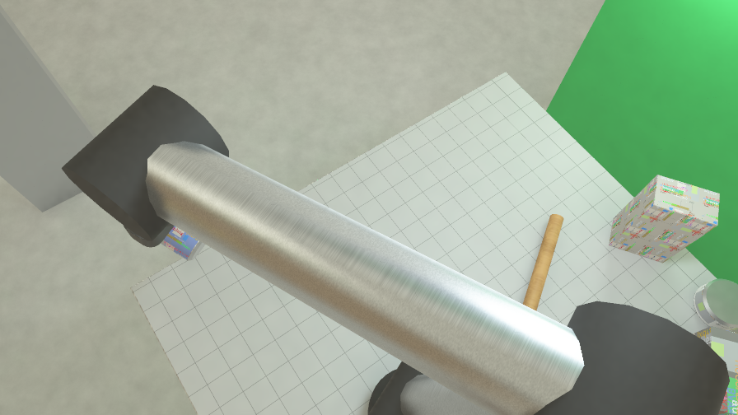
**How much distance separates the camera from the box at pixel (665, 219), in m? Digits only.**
0.856

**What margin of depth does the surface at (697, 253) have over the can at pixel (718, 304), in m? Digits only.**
0.472

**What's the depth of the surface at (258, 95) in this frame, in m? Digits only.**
2.139

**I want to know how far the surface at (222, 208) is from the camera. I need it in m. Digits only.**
0.439

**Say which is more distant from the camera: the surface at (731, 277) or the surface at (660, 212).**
surface at (731, 277)

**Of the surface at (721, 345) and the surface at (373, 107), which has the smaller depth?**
surface at (721, 345)

